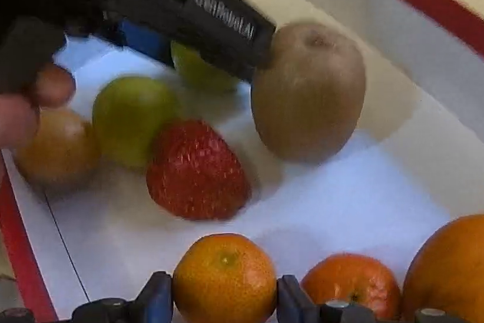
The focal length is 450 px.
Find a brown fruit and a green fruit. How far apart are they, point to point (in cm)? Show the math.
Brown fruit: at (307, 97), depth ~ 16.7 cm
Green fruit: at (133, 108), depth ~ 20.1 cm
Difference across the image ~ 7.4 cm
Depth difference = 20.1 - 16.7 = 3.4 cm
Total distance = sqrt(difference across the image**2 + depth difference**2) = sqrt(7.4**2 + 3.4**2) = 8.1 cm
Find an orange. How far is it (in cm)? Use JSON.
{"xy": [225, 280], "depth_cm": 11.9}
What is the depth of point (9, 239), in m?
0.155
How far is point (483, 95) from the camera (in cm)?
18.9
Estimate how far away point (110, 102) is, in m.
0.203
